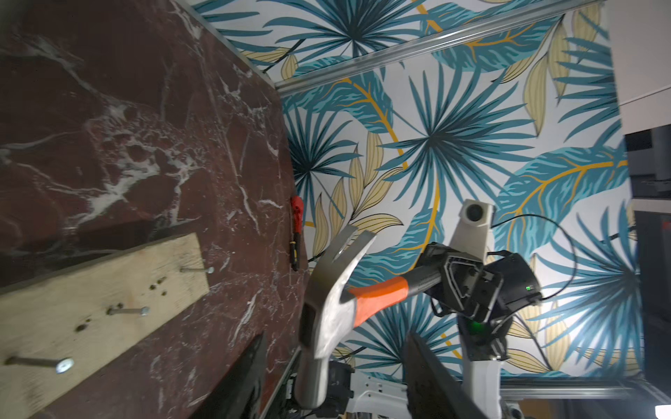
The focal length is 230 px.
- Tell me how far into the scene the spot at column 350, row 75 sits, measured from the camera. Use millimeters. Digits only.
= 770
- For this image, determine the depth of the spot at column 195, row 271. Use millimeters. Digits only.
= 293
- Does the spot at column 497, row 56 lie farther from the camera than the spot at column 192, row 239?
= yes
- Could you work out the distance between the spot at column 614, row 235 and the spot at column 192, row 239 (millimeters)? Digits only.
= 1013
